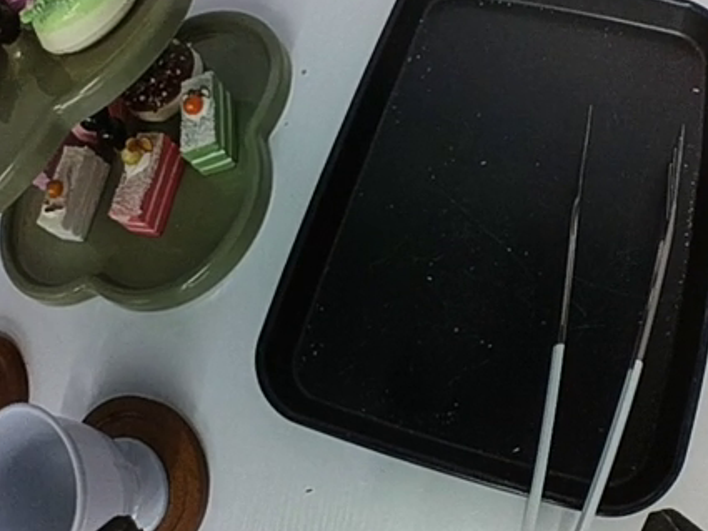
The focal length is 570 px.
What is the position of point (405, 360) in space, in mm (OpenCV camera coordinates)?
(29, 54, 323)

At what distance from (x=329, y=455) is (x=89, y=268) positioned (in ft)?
0.741

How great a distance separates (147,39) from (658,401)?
1.080 feet

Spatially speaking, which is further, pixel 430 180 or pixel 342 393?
pixel 430 180

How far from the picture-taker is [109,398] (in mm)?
365

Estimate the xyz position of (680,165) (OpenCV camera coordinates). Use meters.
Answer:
(0.205, -0.064, 0.317)

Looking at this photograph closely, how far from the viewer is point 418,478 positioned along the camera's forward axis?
30.0cm

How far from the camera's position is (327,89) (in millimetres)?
403

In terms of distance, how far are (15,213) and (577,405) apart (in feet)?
1.482

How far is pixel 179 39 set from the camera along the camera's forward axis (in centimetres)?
44.5

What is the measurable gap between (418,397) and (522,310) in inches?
3.01

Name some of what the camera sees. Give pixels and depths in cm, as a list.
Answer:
- pale mug (35, 481): 28.1 cm
- black tray (425, 215): 34.9 cm

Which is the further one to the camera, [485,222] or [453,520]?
[485,222]

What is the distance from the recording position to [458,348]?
317 mm

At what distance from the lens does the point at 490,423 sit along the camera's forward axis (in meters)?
0.299

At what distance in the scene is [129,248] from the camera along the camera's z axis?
0.394 m

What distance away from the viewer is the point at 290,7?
0.441 m

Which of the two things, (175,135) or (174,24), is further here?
(175,135)
